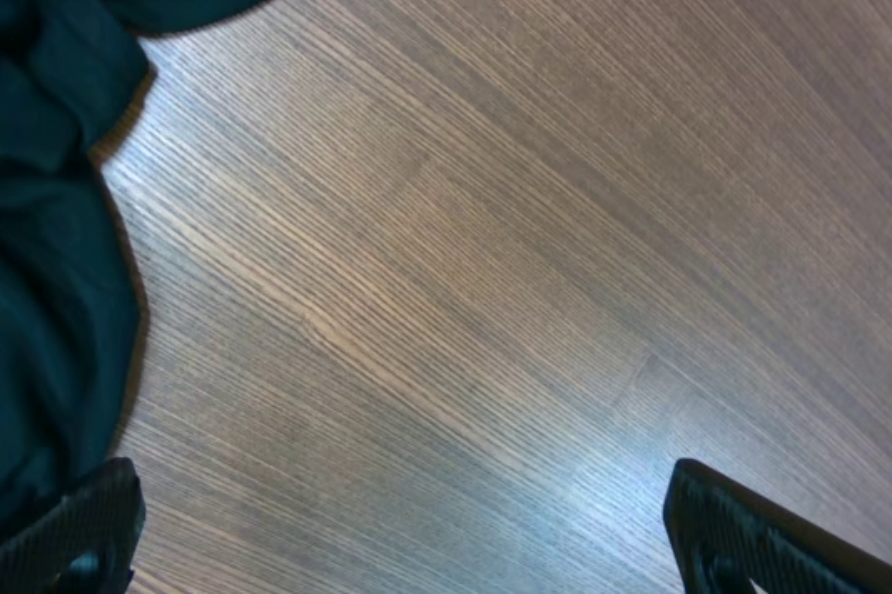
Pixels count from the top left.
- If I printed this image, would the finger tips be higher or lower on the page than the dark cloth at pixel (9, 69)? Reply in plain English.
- The finger tips are lower in the image.
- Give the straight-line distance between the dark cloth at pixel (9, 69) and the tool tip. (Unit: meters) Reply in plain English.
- The straight-line distance between the gripper tips and the dark cloth at pixel (9, 69) is 0.204m.
